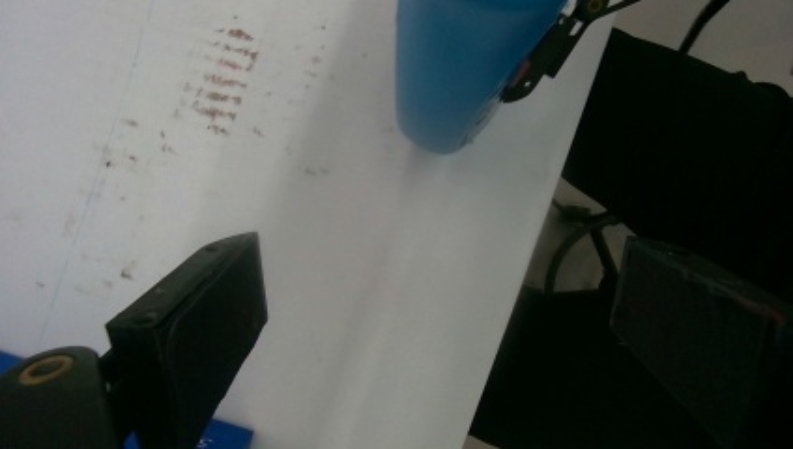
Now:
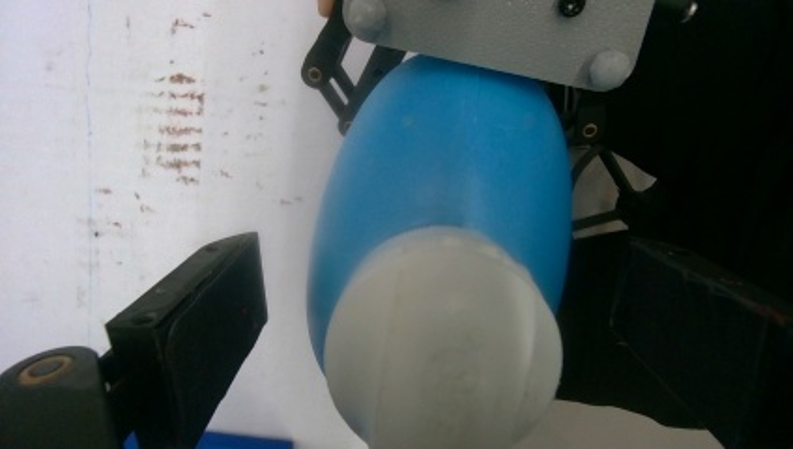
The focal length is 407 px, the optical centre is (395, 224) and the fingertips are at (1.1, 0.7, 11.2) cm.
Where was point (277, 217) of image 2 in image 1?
[298, 186]
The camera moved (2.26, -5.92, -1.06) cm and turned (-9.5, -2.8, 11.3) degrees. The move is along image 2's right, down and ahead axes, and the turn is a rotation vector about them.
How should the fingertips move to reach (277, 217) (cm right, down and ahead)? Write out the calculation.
Match in image 1: (298, 186)
Lens distortion: small
With the camera's turn undone = (298, 186) rotated by (9.5, 2.8, -11.3) degrees = (304, 136)
Parallax in y = 136 - 217 = -81 px
Pixels from centre = 136 - 224 = -88 px
Depth = (focal length * move down - pixels from centre * move ahead) / parallax = (407 * (-5.92) - (-88) * (-1.06)) / (-81) = (-2409.44 - 93.28) / (-81) = -2502.72 / (-81) = 30.9 cm
Right of the camera = (x - centre x) * depth / focal length = (277 - 395) * 30.9 / 407 = -9.0 cm
Down from the camera = (y - centre y) * depth / focal length = (217 - 224) * 30.9 / 407 = -0.5 cm
Offset = (right, down, depth) - fingertips = (-9.0, -0.5, 30.9) - (1.1, 0.7, 11.2) = (-10.1, -1.2, 19.7) cm
Between the fingers? no
